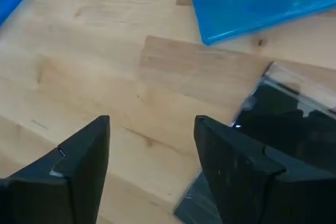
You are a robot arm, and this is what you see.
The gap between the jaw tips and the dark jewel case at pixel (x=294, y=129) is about 12 centimeters.
